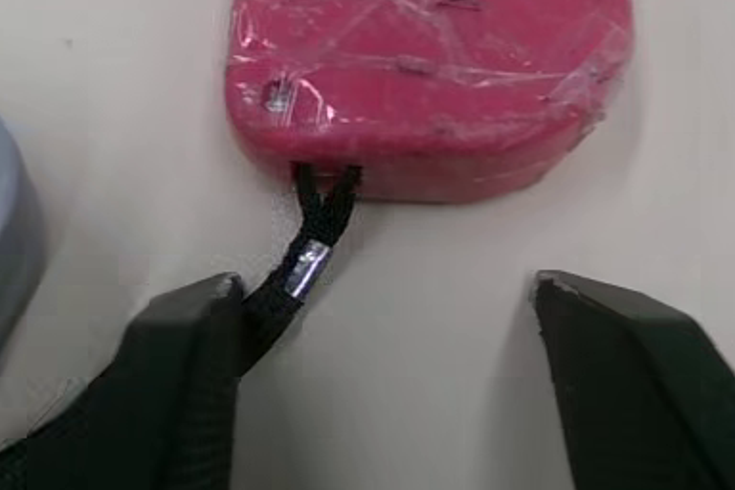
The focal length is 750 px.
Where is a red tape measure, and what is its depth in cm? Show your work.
Pixel: (429, 16)
Opposite edges: (229, 19), (631, 29)
Apparent size = √((631 − 229)² + (29 − 19)²) = 402 px
Physical size ≈ 5.6 cm
Depth = focal length × physical size / apparent size = 750 × 5.6 / 402 = 10.4 cm
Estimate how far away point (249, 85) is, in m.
0.100
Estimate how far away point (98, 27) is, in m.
0.124
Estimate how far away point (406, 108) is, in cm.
9.7
